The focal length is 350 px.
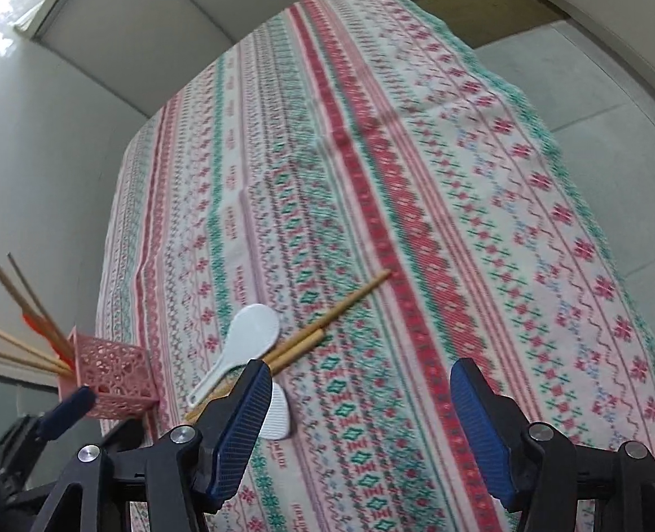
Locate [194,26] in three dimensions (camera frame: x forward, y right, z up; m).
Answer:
(0.793, -0.410, 0.702)

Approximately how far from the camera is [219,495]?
6.7cm

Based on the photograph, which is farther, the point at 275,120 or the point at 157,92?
the point at 157,92

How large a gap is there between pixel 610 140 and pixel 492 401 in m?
0.652

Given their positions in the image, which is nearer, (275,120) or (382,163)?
(382,163)

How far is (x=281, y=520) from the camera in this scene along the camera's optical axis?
226mm

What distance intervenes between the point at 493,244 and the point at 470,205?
0.111ft

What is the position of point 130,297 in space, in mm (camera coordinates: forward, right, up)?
(419, -270, -40)

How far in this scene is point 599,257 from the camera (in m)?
0.176

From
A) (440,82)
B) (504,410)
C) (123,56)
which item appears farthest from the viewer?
(123,56)

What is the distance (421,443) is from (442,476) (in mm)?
28

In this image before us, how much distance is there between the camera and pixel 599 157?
1.500 ft

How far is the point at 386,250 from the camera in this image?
0.829 feet

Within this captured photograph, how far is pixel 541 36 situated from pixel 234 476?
3.128 ft

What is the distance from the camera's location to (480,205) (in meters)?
0.224

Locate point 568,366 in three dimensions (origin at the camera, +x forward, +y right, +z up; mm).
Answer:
(166, 144, -61)

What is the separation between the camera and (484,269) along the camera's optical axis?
0.212m

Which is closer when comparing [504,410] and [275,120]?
[504,410]

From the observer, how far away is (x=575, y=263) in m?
0.180

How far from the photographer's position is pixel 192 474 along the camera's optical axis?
6.9 centimetres

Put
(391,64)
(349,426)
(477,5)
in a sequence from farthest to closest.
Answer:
(477,5)
(391,64)
(349,426)

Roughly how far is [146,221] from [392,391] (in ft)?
1.424

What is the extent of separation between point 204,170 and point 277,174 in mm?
152
